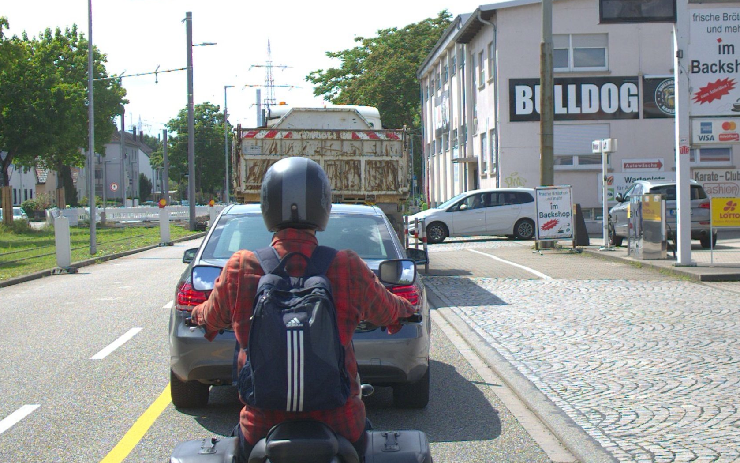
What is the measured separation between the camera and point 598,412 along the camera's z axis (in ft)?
34.3

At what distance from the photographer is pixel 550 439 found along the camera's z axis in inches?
384

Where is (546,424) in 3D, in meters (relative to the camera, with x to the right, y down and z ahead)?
(1.20, 1.31, 10.34)

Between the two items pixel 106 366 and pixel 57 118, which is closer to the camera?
pixel 106 366

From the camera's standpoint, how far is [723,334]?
15323 millimetres

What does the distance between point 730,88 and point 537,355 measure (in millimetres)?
12805

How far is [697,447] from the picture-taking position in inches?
349

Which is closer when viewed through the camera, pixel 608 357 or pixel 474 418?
pixel 474 418

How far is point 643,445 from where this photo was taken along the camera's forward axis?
8.99 m

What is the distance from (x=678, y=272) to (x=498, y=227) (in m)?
21.4

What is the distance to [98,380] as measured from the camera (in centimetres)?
1241

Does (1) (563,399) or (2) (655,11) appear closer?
(1) (563,399)

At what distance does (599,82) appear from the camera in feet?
163

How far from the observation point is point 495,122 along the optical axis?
2185 inches

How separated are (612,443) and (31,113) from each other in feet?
216

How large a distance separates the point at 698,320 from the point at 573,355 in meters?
3.50

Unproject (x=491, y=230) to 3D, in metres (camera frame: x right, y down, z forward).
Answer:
(3.73, -0.03, 46.34)

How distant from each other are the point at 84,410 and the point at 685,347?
605 cm

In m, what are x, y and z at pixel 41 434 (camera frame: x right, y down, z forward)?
(-2.12, 1.30, 9.73)

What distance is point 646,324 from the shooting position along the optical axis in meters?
16.7

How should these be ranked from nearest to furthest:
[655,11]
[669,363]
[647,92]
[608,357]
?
1. [669,363]
2. [608,357]
3. [655,11]
4. [647,92]

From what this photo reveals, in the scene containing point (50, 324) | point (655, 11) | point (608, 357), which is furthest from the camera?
point (655, 11)

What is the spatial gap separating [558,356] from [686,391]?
280 centimetres
